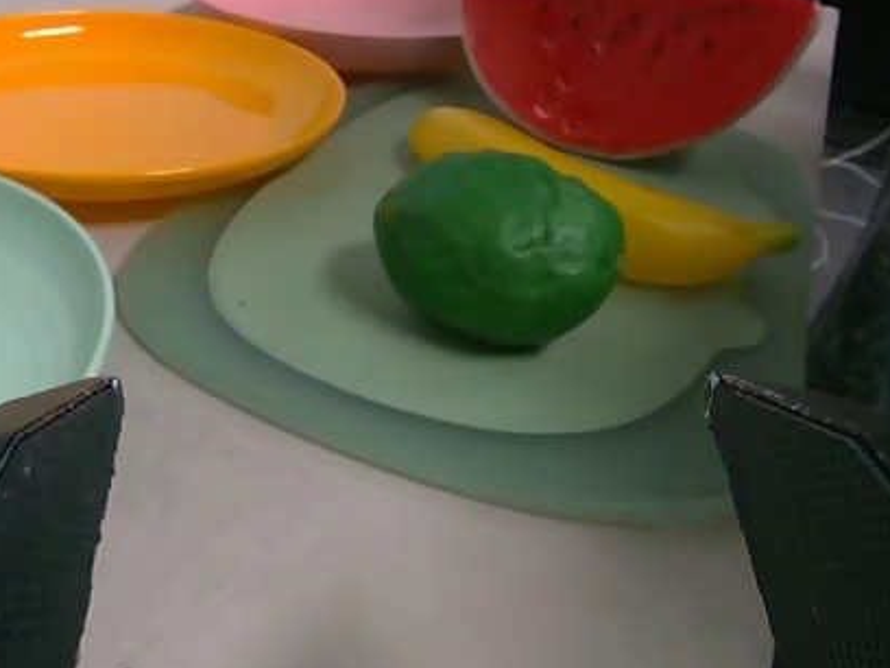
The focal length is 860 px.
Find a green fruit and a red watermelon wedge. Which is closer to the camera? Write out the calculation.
Green fruit: at (504, 249), depth ~ 22.0 cm
Red watermelon wedge: at (616, 60), depth ~ 36.3 cm
Compare the depths: 22.0 < 36.3
Closer: green fruit
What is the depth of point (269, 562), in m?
0.184
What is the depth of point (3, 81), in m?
0.376
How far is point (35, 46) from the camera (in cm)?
39.8
